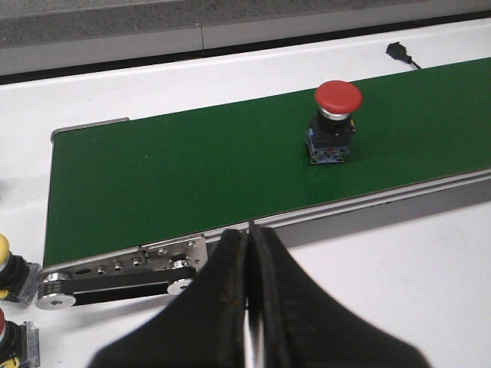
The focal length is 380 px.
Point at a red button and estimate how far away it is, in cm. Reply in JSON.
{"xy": [338, 96], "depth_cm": 30.4}
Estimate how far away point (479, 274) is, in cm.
36.2
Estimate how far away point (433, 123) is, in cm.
39.1
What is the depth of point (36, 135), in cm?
47.8
